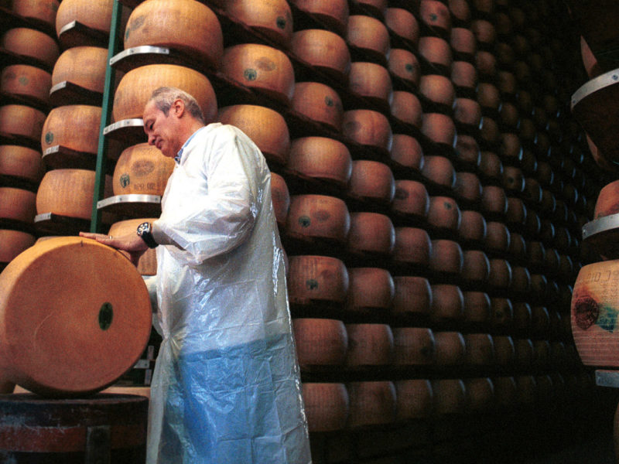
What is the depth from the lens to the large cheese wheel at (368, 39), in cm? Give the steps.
Edges: (366, 15), (366, 53)
Real span across the line of sight ~ 22.7 cm
Span in the image = 53 - 15 = 38 px
Focal length ~ 570 px
Depth = focal length * real span / span in the image = 570 * 22.7 / 38 = 340.5 cm
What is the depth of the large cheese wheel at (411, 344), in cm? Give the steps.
Edges: (394, 346), (434, 346)
Real span across the line of sight ~ 22.4 cm
Span in the image = 434 - 394 = 40 px
Depth = focal length * real span / span in the image = 570 * 22.4 / 40 = 319.2 cm
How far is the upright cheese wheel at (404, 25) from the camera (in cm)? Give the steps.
Edges: (385, 12), (419, 33)
Real span across the line of sight ~ 26.9 cm
Span in the image = sqrt((419 - 385)**2 + (33 - 12)**2) = 40 px
Depth = focal length * real span / span in the image = 570 * 26.9 / 40 = 383.3 cm
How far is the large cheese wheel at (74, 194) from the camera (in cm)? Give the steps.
Edges: (38, 187), (111, 195)
Real span across the line of sight ~ 31.4 cm
Span in the image = sqrt((111 - 38)**2 + (195 - 187)**2) = 73 px
Depth = focal length * real span / span in the image = 570 * 31.4 / 73 = 245.2 cm
